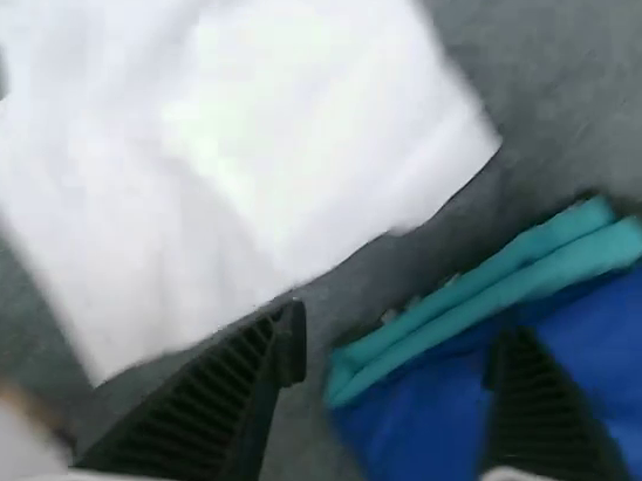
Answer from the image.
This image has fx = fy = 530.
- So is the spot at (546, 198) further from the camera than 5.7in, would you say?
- yep
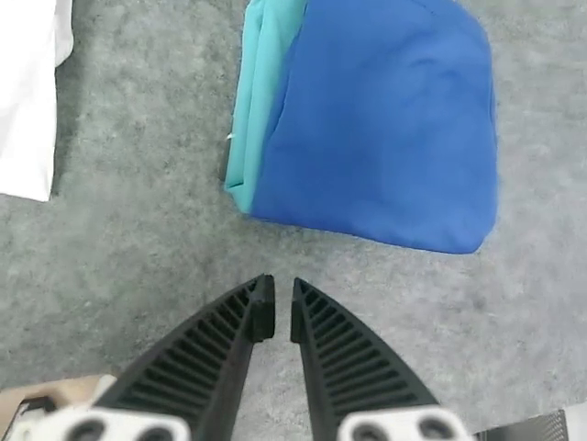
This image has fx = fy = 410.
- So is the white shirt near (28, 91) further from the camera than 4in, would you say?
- yep
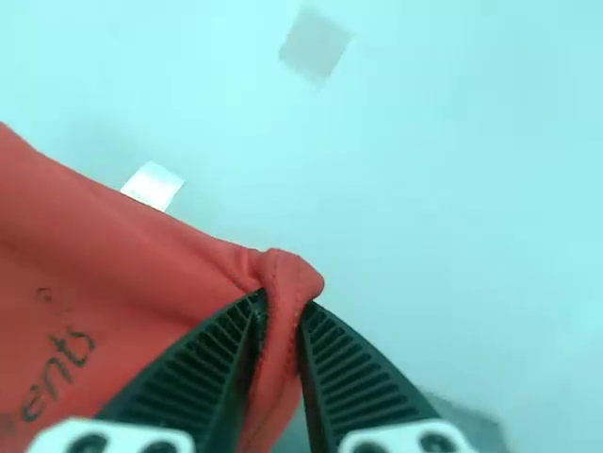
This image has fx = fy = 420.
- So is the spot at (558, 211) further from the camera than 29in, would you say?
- nope
